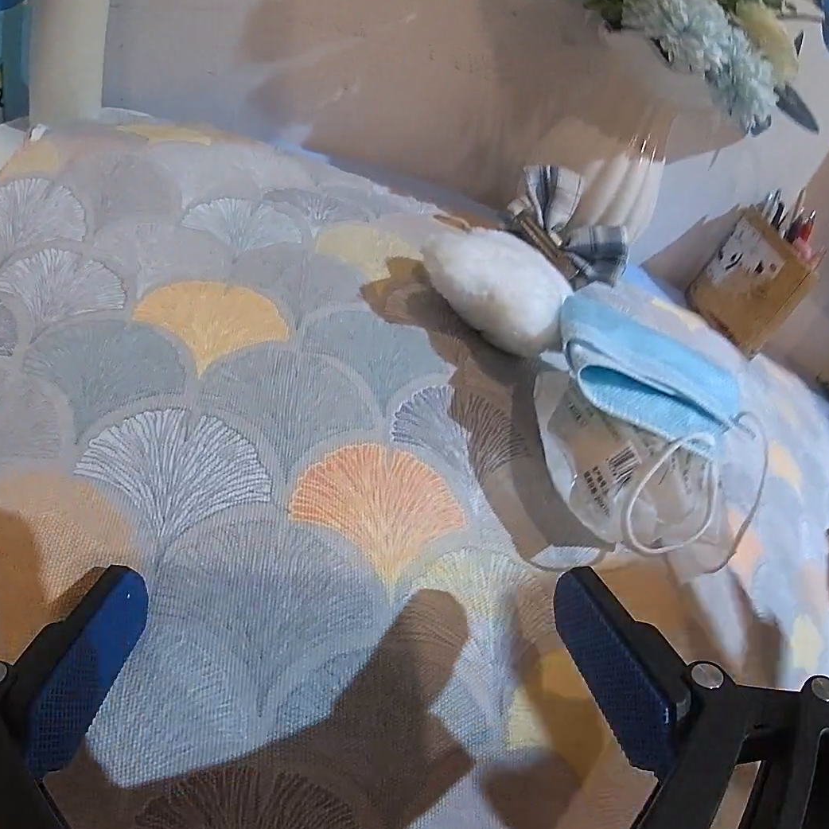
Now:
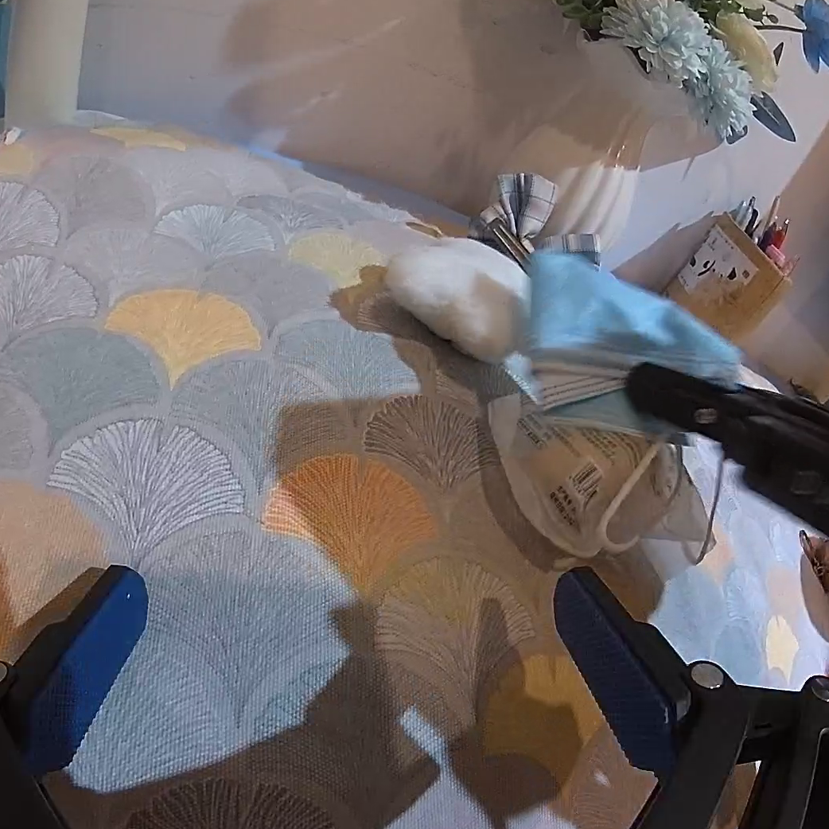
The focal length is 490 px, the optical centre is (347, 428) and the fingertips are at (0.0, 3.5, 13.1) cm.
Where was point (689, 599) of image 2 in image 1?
[716, 594]
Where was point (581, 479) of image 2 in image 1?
[617, 463]
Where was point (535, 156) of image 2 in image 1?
[560, 147]
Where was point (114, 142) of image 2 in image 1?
[139, 139]
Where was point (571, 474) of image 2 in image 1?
[608, 457]
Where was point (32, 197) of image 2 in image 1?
[58, 193]
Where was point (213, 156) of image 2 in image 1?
[238, 150]
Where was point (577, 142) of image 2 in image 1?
[602, 133]
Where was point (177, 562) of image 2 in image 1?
[202, 551]
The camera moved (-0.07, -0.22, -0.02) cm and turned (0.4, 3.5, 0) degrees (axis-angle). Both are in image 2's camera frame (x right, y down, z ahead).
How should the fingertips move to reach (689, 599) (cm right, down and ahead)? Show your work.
Match in image 1: (716, 594)
Lens distortion: too large to triangulate
Estimated depth ≈ 17.0 cm
Right of the camera ≈ 15.4 cm
Down from the camera ≈ 7.7 cm
Offset = (right, down, depth) − fingertips = (15.4, 7.7, 17.0) − (0.0, 3.5, 13.1) = (15.4, 4.2, 3.9) cm
Between the fingers? no
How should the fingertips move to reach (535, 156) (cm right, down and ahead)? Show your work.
Match in image 1: (560, 147)
Lens distortion: too large to triangulate
Estimated depth ≈ 24.9 cm
Right of the camera ≈ 11.5 cm
Down from the camera ≈ -16.6 cm
Offset = (right, down, depth) − fingertips = (11.5, -16.6, 24.9) − (0.0, 3.5, 13.1) = (11.5, -20.1, 11.8) cm
Between the fingers? no
